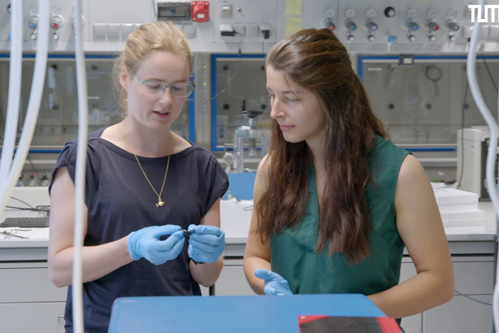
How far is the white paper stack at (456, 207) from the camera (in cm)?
243.4
